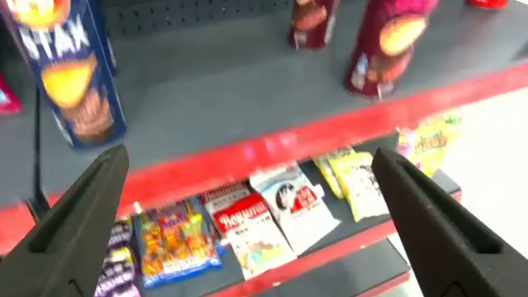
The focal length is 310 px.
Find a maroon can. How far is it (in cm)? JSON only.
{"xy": [395, 21], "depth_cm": 33.2}
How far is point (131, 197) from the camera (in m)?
0.317
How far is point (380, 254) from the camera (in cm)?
115.9
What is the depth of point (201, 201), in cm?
77.4
